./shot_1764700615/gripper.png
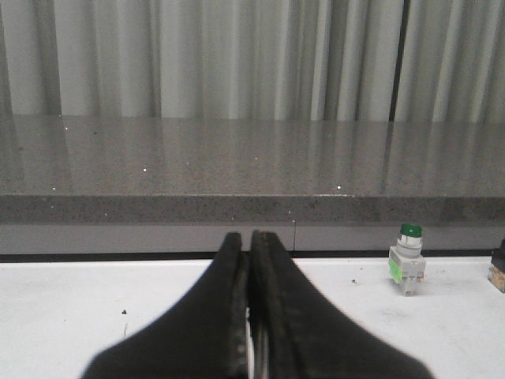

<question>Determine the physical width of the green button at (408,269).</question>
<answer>About 4.0 centimeters</answer>
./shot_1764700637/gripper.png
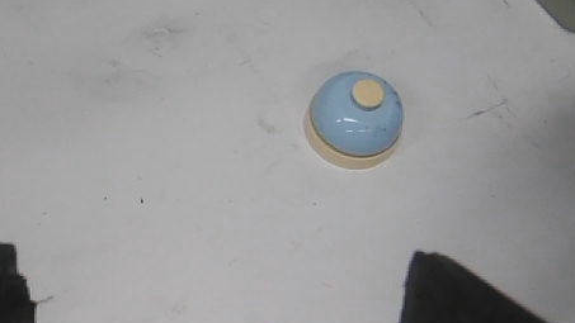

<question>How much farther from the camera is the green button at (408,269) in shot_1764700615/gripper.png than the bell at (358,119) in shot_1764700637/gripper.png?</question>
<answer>7.5 centimeters</answer>
